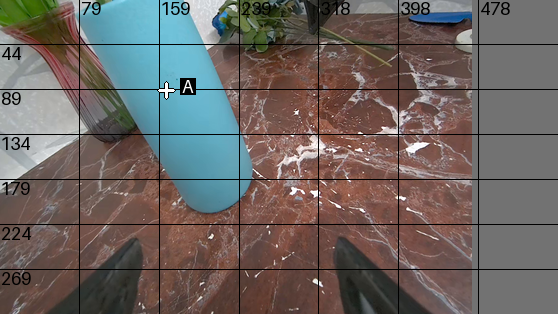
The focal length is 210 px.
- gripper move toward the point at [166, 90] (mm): 52 to the left, 42 up, 95 forward
